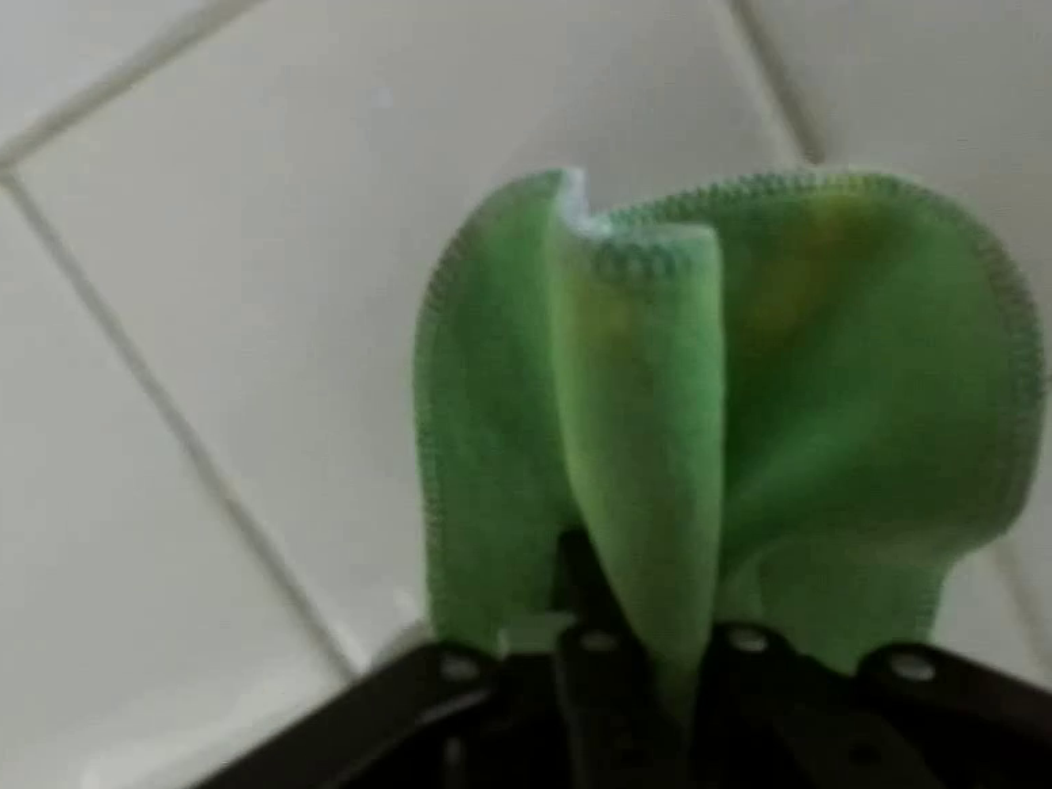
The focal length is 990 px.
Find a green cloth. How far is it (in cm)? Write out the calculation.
Location: (728, 370)
Edge pixels: (418, 443), (1035, 449)
Size in the image = √((1035 − 418)² + (449 − 443)²) = 617 px
True size ≈ 8.9 cm
Depth = focal length × true size ÷ size in the image = 990 × 8.9 ÷ 617 = 14.3 cm
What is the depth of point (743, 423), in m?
0.146
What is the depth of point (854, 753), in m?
0.098
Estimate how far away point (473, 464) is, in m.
0.151
